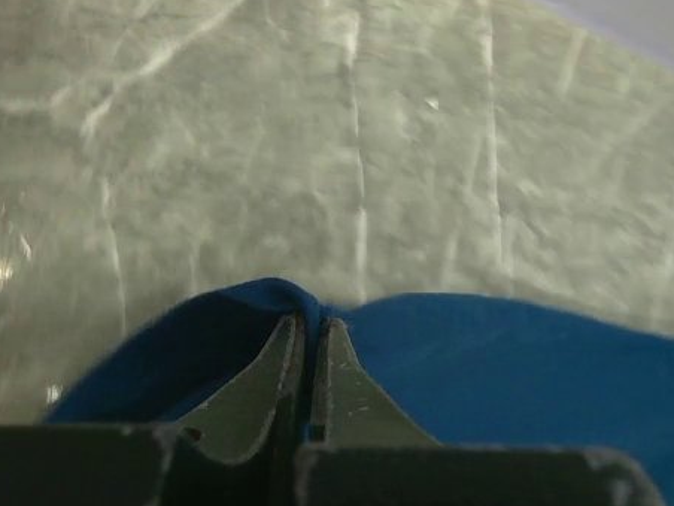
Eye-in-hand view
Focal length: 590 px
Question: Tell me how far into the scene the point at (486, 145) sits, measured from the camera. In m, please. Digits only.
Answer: 0.36

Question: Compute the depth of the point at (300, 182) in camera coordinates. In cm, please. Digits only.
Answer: 30

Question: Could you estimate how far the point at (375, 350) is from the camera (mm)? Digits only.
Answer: 302

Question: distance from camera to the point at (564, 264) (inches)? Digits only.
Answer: 15

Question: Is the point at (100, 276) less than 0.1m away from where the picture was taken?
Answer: nope

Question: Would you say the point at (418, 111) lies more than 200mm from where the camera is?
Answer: yep

